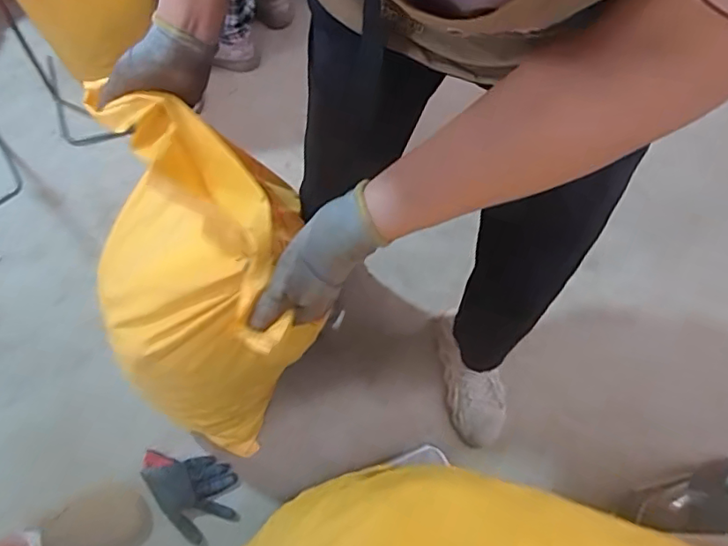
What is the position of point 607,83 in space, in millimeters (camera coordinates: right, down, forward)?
(125, -100, 296)

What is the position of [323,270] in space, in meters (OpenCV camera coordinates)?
(-0.032, -0.003, 0.415)

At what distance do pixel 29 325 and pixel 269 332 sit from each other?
0.919m

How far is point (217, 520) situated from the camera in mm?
964

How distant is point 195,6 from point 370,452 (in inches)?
32.00

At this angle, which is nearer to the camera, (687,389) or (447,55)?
(447,55)

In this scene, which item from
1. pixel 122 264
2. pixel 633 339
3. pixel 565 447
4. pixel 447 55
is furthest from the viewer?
pixel 633 339

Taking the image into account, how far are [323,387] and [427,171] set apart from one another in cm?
74.4

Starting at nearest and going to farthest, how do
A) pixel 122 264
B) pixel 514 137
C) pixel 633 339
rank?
pixel 514 137 → pixel 122 264 → pixel 633 339

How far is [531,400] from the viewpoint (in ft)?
3.635

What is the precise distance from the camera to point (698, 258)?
1231 mm

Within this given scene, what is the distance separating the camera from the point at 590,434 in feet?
3.528

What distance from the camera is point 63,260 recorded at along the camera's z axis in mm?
1154

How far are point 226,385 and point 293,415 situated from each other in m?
0.358

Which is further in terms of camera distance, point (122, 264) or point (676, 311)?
point (676, 311)

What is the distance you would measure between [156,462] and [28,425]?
26.3 cm

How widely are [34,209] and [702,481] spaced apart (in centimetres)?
143.9

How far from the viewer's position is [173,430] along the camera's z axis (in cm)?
106.1

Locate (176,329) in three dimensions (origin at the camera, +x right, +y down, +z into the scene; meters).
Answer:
(-0.209, 0.062, 0.583)

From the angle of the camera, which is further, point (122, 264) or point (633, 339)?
point (633, 339)

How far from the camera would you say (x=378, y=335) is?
1.117 metres

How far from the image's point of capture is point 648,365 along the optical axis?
113.8 cm

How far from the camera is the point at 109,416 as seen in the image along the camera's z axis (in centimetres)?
101.8
